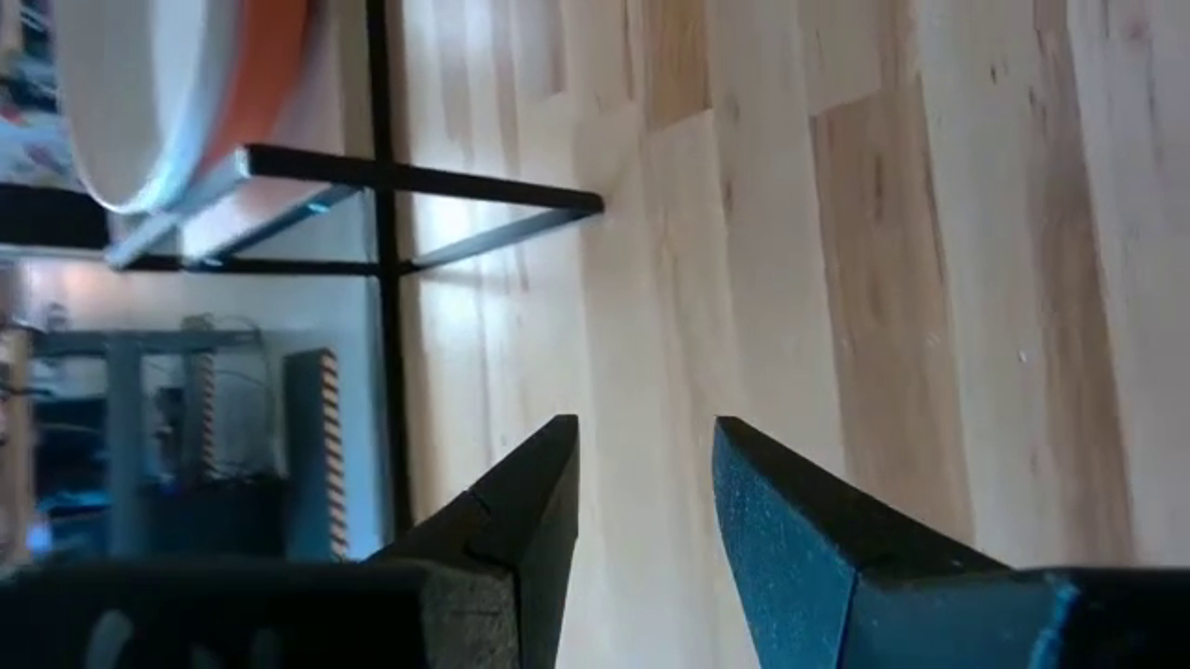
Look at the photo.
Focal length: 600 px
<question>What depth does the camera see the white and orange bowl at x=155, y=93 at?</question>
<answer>Approximately 0.263 m</answer>
